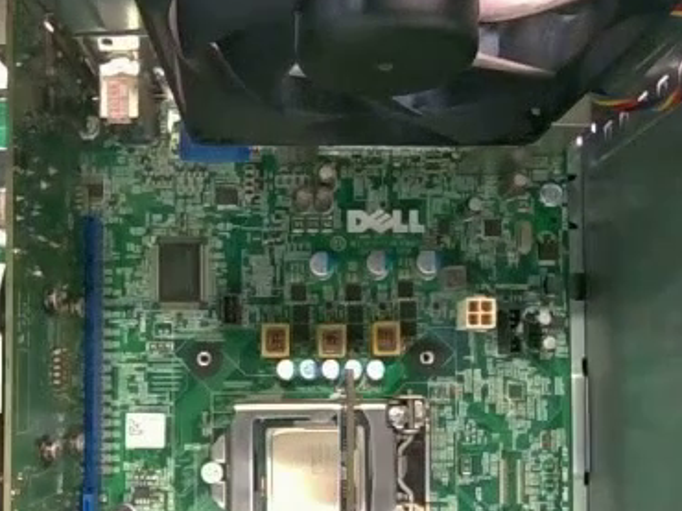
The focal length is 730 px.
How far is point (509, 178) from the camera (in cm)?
25.0
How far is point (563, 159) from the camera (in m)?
0.252
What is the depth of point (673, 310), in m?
0.201
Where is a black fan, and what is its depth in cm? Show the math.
Pixel: (306, 30)
Edge pixels: (148, 28), (649, 28)
Size in the image = 649 - 148 = 501 px
Physical size ≈ 9.4 cm
Distance from the camera = focal length * physical size / size in the image = 730 * 9.4 / 501 = 13.7 cm
